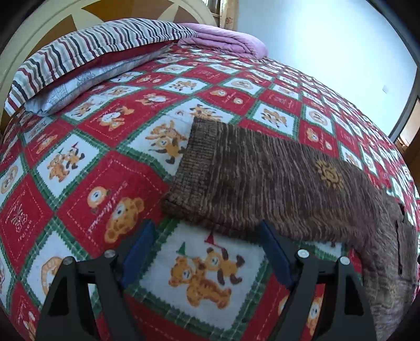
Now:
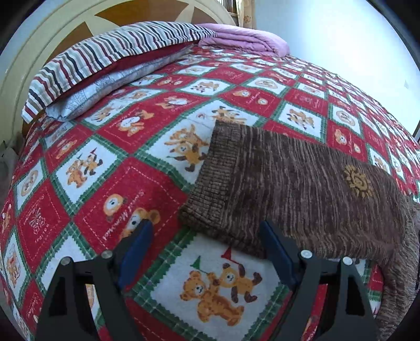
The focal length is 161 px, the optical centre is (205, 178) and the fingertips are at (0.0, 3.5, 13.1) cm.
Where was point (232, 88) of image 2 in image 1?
[210, 87]
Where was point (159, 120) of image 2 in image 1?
[139, 116]
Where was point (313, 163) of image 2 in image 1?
[285, 157]
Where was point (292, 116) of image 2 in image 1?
[266, 115]
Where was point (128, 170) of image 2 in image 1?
[111, 163]
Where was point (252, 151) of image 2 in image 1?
[229, 145]
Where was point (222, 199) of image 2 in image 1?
[201, 188]
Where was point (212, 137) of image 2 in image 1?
[191, 132]
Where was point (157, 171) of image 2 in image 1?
[139, 163]
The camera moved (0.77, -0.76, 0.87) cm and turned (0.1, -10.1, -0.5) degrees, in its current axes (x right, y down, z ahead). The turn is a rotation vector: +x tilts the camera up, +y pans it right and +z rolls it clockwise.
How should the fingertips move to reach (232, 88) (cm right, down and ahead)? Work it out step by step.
Match in image 1: (210, 87)
Lens distortion: too large to triangulate
Estimated depth: about 27.3 cm
Right of the camera: about 5.4 cm
Down from the camera: about -17.5 cm
From the fingertips = (right, down, depth) - fingertips = (5.4, -17.5, 27.3) - (0.0, 3.5, 13.1) = (5.4, -21.0, 14.2) cm
Would closing now pinch that exact spot? no
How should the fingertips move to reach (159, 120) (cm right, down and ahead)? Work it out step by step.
Match in image 1: (139, 116)
Lens distortion: too large to triangulate
Estimated depth: about 19.6 cm
Right of the camera: about -6.0 cm
Down from the camera: about -7.6 cm
From the fingertips = (right, down, depth) - fingertips = (-6.0, -7.6, 19.6) - (0.0, 3.5, 13.1) = (-6.0, -11.1, 6.5) cm
Would closing now pinch that exact spot? no
